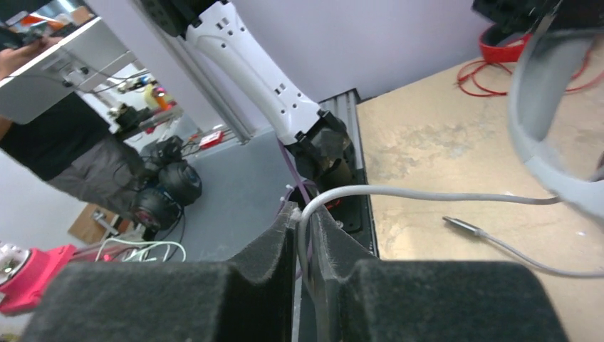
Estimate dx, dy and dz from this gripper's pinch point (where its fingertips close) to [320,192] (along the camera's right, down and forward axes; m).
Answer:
(0.022, 0.011, 0.369)

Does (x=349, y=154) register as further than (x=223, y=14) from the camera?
Yes

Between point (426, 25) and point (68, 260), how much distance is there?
100.9cm

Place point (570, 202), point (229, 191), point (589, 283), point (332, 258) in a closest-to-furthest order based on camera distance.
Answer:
point (332, 258)
point (570, 202)
point (589, 283)
point (229, 191)

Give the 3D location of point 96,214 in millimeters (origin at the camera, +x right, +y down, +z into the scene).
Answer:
(-1631, 293, 2363)

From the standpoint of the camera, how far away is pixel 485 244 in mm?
377

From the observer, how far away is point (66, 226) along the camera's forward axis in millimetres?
2216

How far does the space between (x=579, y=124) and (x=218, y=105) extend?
2.225ft

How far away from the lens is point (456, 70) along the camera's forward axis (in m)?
0.615

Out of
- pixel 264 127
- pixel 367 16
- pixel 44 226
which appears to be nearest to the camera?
pixel 367 16

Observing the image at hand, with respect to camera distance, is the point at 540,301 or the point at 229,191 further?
the point at 229,191

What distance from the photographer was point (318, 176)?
1.525ft

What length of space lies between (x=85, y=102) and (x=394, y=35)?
4.088ft

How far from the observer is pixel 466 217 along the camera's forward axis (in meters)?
0.411

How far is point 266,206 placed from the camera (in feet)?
1.985

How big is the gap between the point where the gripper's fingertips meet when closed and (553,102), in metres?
0.195

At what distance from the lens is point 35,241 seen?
203.0cm

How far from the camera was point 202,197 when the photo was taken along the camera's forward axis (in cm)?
73.6

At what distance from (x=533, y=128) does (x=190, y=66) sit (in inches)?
25.64

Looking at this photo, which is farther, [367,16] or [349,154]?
[367,16]

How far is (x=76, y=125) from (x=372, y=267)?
58.37 inches

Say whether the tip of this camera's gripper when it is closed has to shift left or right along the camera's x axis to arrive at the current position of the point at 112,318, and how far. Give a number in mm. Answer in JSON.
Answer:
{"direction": "left", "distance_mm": 18}

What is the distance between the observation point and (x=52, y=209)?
2.164 m

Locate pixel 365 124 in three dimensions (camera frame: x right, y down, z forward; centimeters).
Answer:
(12.0, -10.7, 64.1)

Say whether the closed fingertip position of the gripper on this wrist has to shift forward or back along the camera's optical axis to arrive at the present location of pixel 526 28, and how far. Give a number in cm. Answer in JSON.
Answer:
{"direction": "forward", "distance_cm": 2.9}

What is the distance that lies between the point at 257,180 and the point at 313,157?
0.273 metres

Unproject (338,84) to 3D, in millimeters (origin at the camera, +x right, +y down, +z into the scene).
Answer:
(73, -216, 728)
